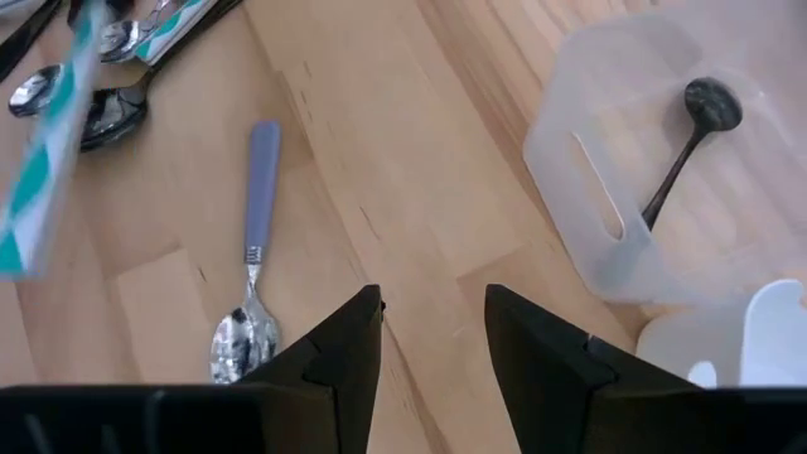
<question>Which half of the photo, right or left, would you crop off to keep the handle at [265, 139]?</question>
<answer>Right.</answer>
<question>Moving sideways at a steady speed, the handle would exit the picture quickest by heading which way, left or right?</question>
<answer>Left.</answer>
